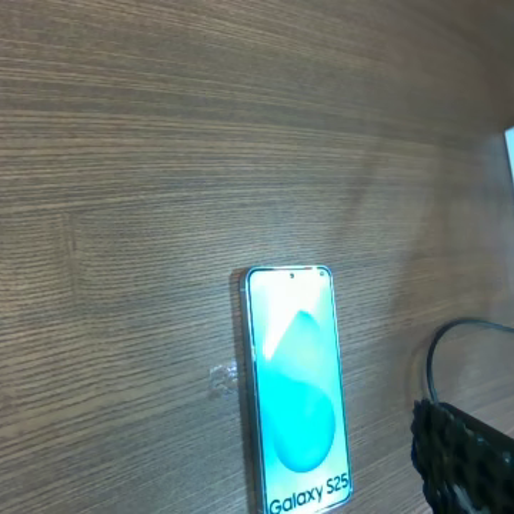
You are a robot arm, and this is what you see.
In its own frame, the gripper should go toward the phone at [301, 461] by 5.5cm right and 14.9cm down.
The remaining forward travel before the fingers are even with the phone is 11.6cm.
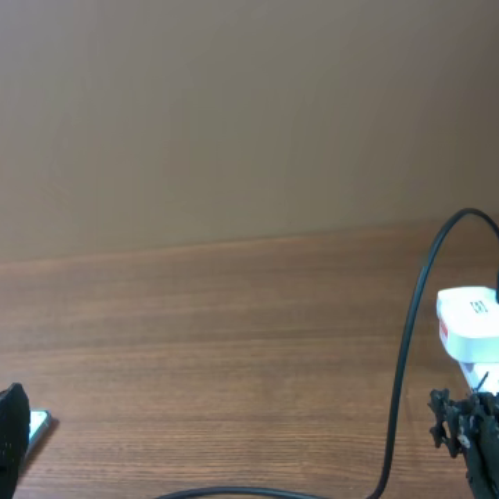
The remaining forward travel before the fingers are even with the white adapter is 18.6cm.
